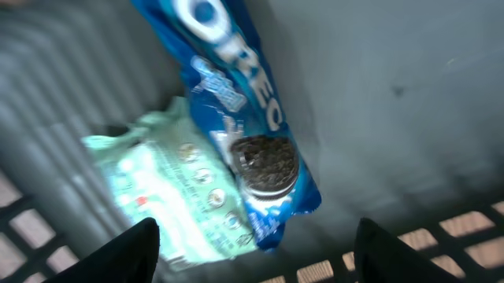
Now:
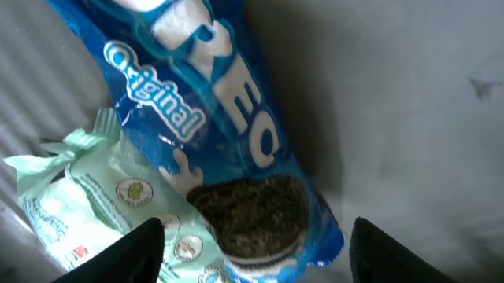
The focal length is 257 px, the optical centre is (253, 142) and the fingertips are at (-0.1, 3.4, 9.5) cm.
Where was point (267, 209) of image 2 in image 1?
[275, 157]
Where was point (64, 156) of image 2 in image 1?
[137, 132]
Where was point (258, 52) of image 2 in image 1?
[268, 68]
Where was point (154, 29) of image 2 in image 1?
[218, 52]
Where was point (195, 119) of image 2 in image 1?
[240, 100]
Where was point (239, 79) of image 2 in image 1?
[261, 79]
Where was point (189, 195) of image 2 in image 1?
[232, 145]
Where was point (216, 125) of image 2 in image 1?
[250, 104]
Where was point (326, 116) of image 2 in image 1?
[306, 108]
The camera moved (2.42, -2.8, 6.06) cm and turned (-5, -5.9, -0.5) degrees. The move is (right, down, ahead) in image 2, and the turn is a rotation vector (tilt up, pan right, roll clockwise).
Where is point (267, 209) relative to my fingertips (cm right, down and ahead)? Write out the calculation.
Match in image 1: (275, 157)
Lens distortion: small
Corrected for the turn = (275, 157) rotated by (5, 5.9, 0.5) degrees = (302, 135)
Shift in y = 135 - 209 = -74 px
Pixels from centre = 135 - 142 = -7 px
Depth = (focal length × move down - pixels from centre × move ahead) / shift = (257 × (-2.8) - (-7) × 6.06) / (-74) = (-719.6 - (-42.42)) / (-74) = -677.18 / (-74) = 9.2 cm
Right of the camera = (x - centre x) × depth / focal length = (267 - 253) × 9.2 / 257 = 0.5 cm
Down from the camera = (y - centre y) × depth / focal length = (209 - 142) × 9.2 / 257 = 2.4 cm
From the fingertips = (right, down, depth) - fingertips = (0.5, 2.4, 9.2) - (-0.1, 3.4, 9.5) = (0.6, -1.0, -0.3) cm
If I closed now, would that point be between the fingertips? maybe
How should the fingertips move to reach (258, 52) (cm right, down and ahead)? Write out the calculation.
Match in image 1: (268, 68)
Lens distortion: small
Corrected for the turn = (268, 68) rotated by (5, 5.9, 0.5) degrees = (296, 42)
Shift in x = 296 - 258 = 38 px
Pixels from centre = 296 - 253 = 43 px
Depth = (focal length × move right - pixels from centre × move ahead) / shift = (257 × 2.42 - 43 × 6.06) / 38 = (621.94 - 260.58) / 38 = 361.36 / 38 = 9.5 cm
Right of the camera = (x - centre x) × depth / focal length = (258 - 253) × 9.5 / 257 = 0.2 cm
Down from the camera = (y - centre y) × depth / focal length = (52 - 142) × 9.5 / 257 = -3.3 cm
From the fingertips = (right, down, depth) - fingertips = (0.2, -3.3, 9.5) - (-0.1, 3.4, 9.5) = (0.3, -6.7, 0.0) cm
If I closed now, would that point be between the fingertips? no
